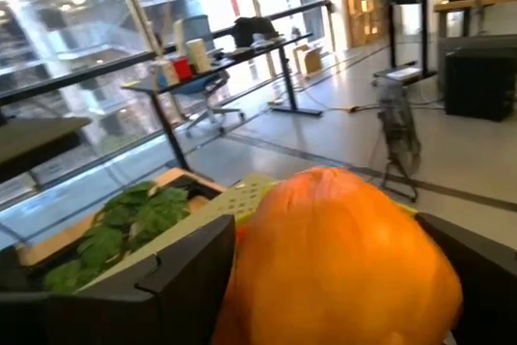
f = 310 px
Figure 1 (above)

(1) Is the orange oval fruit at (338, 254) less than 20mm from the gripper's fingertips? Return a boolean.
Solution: False
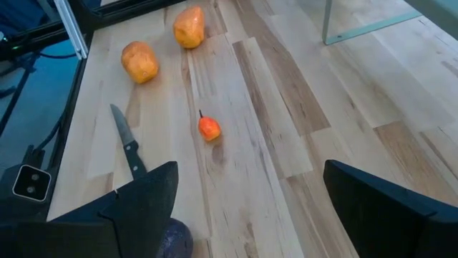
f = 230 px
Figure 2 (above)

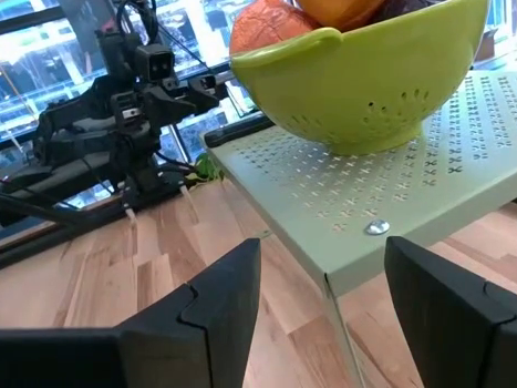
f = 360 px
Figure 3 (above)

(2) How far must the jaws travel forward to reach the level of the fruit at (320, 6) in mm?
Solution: Around 97mm
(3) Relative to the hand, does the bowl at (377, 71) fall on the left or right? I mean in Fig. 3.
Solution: Right
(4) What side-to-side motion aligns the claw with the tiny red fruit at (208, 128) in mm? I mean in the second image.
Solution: Left 45mm
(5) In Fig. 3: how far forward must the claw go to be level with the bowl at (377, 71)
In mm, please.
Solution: Around 68mm
